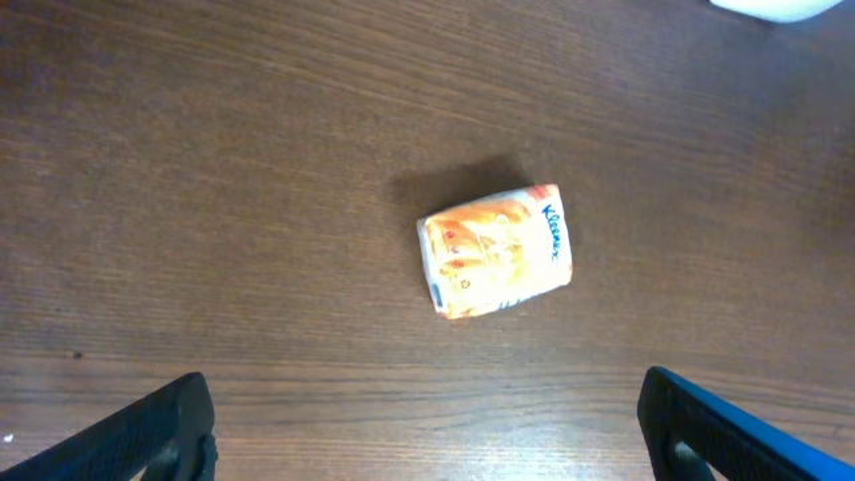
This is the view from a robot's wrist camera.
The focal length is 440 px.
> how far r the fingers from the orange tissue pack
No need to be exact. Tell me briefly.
0.13 m, roughly.
